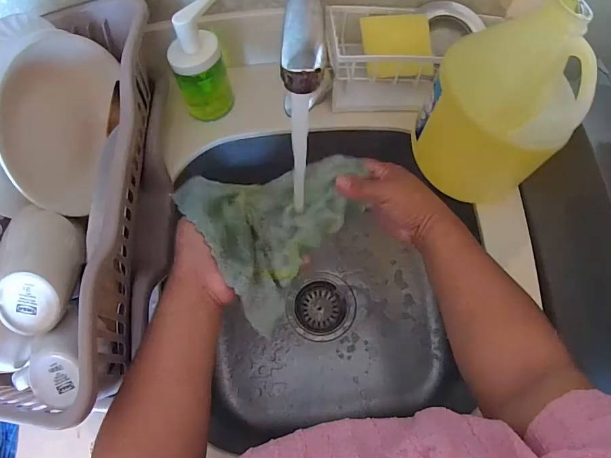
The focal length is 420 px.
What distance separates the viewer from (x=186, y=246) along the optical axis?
0.377 metres

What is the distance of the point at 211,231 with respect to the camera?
1.301ft

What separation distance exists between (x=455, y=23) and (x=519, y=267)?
32.4 centimetres

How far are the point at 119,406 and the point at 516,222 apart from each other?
1.592 ft

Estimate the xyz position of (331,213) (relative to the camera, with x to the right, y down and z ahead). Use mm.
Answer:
(27, -17, 435)

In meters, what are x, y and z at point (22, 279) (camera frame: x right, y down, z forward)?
(-0.223, 0.033, 0.270)

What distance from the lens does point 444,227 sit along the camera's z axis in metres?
0.408

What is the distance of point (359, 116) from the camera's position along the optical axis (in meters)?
0.514

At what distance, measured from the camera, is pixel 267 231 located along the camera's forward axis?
1.380ft

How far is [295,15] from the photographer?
0.244 meters

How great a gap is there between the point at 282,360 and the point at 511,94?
19.55 inches

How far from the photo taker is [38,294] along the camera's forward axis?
0.280 m

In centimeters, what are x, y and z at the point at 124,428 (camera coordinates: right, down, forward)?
(-15.2, 15.9, 28.9)

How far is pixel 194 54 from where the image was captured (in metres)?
0.408

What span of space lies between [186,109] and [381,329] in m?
0.445

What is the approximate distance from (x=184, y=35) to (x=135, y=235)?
21.8 cm

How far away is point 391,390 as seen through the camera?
0.607 meters
